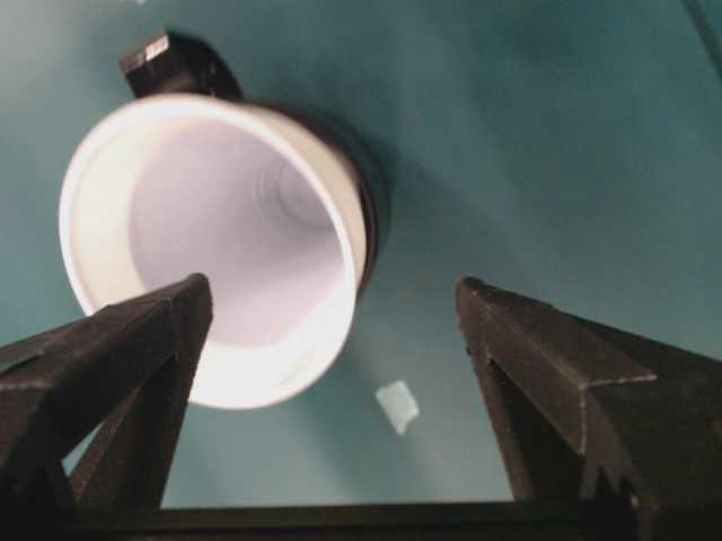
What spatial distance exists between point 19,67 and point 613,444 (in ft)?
0.839

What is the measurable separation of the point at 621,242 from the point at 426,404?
0.091 meters

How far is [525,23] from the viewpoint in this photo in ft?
0.791

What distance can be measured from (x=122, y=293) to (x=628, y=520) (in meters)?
0.155

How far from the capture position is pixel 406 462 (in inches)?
11.12

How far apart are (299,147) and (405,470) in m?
0.160

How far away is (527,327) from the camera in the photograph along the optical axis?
0.378ft

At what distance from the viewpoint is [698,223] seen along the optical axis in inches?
9.81

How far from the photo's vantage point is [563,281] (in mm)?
259

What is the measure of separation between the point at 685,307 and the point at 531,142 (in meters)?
0.079

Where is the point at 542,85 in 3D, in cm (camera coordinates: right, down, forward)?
(6.2, -6.6, 24.5)

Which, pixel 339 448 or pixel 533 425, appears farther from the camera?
pixel 339 448

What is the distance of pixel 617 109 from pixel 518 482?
16.4 centimetres

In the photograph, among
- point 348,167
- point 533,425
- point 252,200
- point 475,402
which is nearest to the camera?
point 533,425

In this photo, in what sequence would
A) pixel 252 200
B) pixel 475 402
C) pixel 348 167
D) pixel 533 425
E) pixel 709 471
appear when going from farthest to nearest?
pixel 475 402
pixel 252 200
pixel 348 167
pixel 533 425
pixel 709 471

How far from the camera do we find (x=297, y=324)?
0.212 metres

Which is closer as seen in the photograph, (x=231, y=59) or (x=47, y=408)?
(x=47, y=408)

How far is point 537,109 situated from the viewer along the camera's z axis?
247mm

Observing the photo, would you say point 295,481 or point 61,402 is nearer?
point 61,402

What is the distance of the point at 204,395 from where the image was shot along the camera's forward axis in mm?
192

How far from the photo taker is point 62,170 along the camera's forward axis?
27.2 cm

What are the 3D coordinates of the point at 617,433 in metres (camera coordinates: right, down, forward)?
(0.029, 0.017, 0.081)

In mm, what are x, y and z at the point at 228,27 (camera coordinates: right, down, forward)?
(-44, -88, 253)
